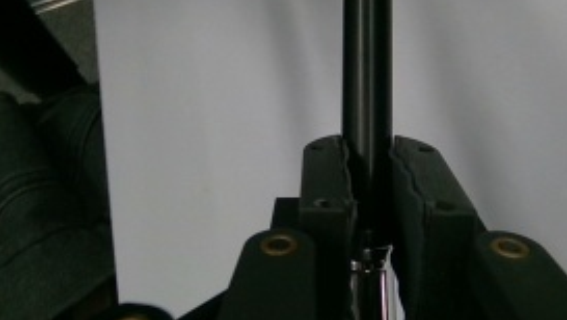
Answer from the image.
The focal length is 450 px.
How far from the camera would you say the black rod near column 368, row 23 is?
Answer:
8.8 cm
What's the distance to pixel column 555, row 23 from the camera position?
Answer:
18.2 cm
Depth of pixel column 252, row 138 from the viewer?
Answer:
20.3 cm
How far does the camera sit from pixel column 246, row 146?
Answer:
20.3 cm
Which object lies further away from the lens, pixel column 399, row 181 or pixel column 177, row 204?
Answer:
pixel column 177, row 204
